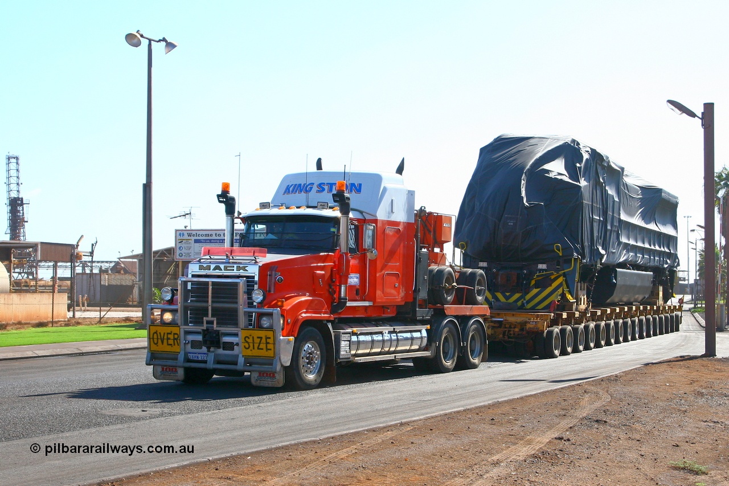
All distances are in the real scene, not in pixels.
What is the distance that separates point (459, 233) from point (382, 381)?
25.1 ft

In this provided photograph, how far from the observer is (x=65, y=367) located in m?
16.2

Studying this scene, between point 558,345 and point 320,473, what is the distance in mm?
15154

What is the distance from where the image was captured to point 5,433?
856 centimetres

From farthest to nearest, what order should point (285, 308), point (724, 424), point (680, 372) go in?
point (680, 372) → point (285, 308) → point (724, 424)

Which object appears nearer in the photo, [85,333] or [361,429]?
[361,429]

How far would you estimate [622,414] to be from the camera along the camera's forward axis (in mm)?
10016

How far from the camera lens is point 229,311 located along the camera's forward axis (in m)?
12.1

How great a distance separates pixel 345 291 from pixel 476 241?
7992 mm

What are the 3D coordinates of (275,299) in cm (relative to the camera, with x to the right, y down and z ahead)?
(-142, 90, 1217)

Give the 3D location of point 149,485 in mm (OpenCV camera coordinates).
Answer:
(-1761, 1987, 6238)

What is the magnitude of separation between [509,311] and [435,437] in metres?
12.5

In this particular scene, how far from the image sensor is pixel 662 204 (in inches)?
1229

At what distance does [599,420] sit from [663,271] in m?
25.7

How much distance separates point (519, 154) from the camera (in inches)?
819

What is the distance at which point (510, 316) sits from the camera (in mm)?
19781

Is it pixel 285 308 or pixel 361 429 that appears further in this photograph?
pixel 285 308

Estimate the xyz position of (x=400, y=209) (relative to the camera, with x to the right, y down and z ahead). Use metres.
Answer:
(0.71, -0.66, 15.20)

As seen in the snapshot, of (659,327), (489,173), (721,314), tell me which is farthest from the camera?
(721,314)

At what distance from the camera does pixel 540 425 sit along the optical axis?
362 inches

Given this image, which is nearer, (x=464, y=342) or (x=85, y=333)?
(x=464, y=342)

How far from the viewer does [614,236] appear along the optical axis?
24578mm

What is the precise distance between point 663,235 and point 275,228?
23032 millimetres
